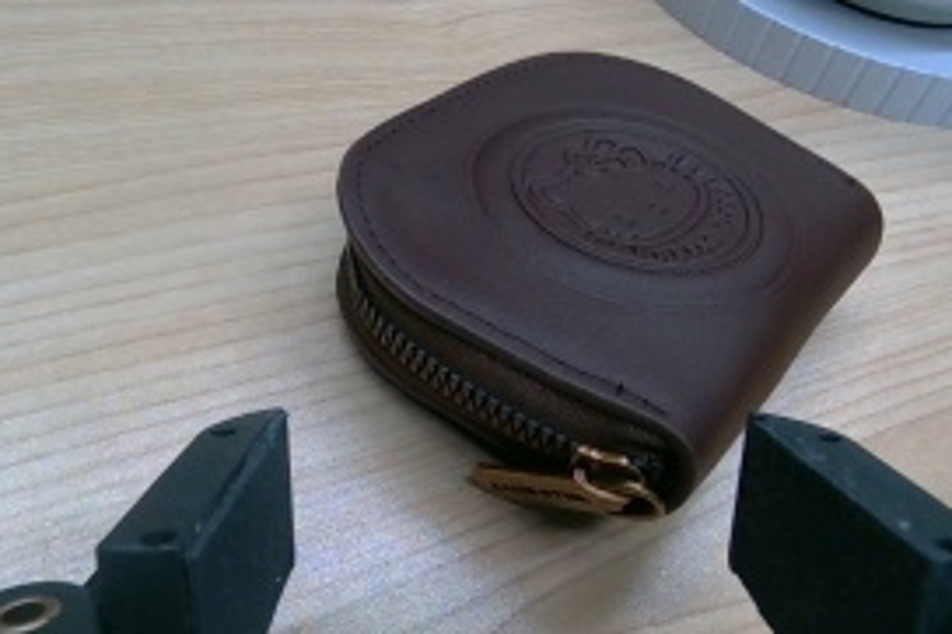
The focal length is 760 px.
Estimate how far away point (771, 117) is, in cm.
22.6
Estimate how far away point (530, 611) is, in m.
0.125
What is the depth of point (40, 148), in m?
0.173
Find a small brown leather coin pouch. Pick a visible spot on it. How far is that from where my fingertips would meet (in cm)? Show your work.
Where the fingertips would meet: pixel (506, 471), depth ~ 11.4 cm
Small brown leather coin pouch: pixel (607, 250), depth ~ 13.2 cm
Ahead = object depth - fingertip depth = 13.2 - 11.4 = 1.8 cm
Right of the fingertips ~ 1.9 cm
Down from the fingertips ~ -3.7 cm
Distance = sqrt(ahead**2 + right**2 + down**2) = sqrt(1.8**2 + 1.9**2 + (-3.7)**2) = 4.5 cm
